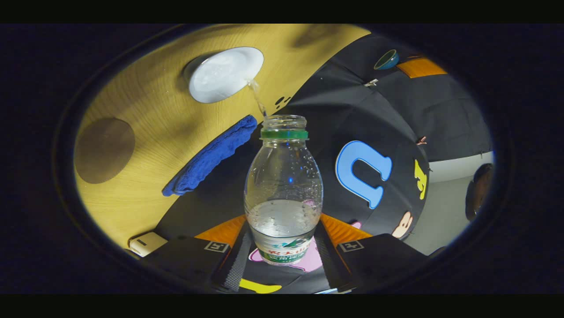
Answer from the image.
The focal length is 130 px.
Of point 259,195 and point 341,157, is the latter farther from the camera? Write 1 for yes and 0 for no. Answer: 1
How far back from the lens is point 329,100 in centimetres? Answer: 54.2
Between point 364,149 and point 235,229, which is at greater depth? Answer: point 364,149
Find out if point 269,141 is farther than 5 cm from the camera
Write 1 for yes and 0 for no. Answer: 1
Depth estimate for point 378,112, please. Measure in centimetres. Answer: 49.9
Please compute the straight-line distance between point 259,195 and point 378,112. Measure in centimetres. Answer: 77.4
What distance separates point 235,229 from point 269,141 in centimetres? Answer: 9.0
